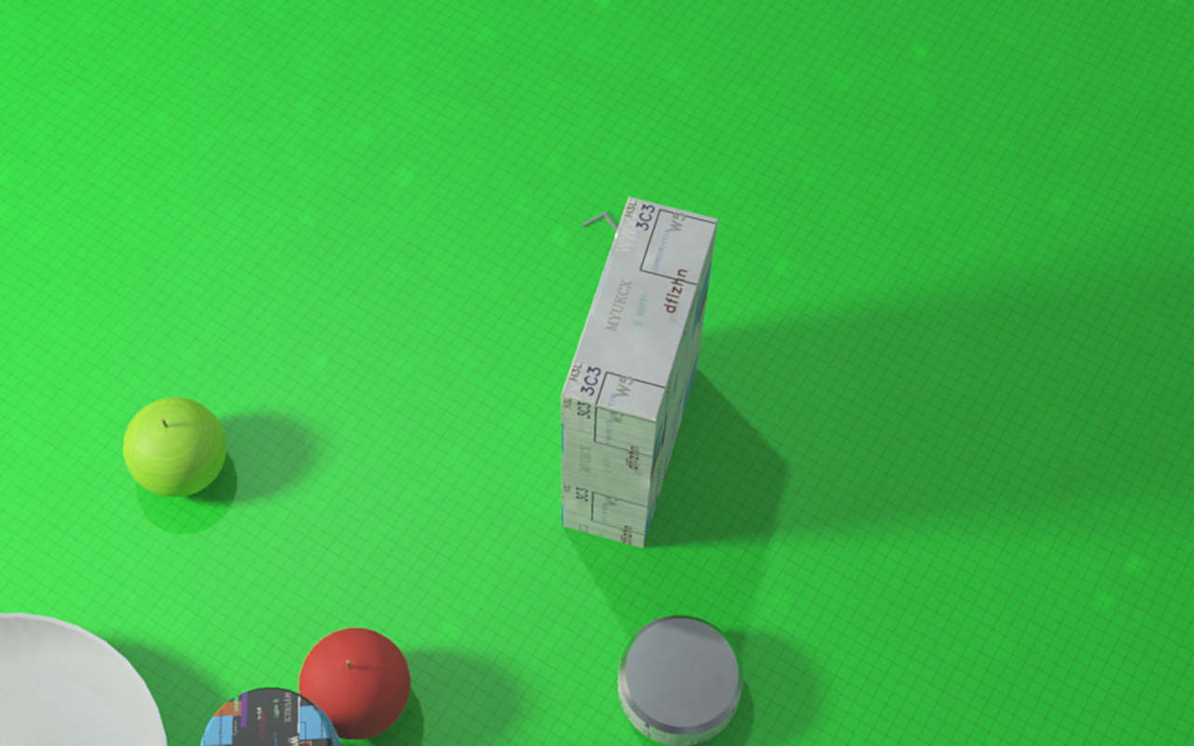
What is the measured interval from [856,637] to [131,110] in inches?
28.77

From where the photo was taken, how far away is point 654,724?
1160 mm

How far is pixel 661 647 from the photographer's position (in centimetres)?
118.4

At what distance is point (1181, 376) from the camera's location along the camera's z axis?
52.45 inches

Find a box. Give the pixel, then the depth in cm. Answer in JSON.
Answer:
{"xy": [634, 370], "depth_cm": 109.1}

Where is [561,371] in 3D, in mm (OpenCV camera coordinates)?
(-28, -1, 1325)

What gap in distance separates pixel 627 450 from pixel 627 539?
0.14 metres

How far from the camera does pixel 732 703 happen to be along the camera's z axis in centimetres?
116.8

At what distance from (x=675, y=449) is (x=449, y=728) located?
0.27m

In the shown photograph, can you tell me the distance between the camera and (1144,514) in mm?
1276

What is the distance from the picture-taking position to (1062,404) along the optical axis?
1319 millimetres

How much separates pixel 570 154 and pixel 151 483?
1.435 ft

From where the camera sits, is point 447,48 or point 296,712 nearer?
point 296,712

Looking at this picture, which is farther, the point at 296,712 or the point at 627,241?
the point at 627,241

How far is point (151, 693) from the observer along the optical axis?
119.8 cm

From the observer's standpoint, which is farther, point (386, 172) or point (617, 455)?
point (386, 172)

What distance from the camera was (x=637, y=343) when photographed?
3.611 feet

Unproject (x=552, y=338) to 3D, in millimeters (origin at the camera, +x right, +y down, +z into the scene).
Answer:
(-34, -26, 1338)
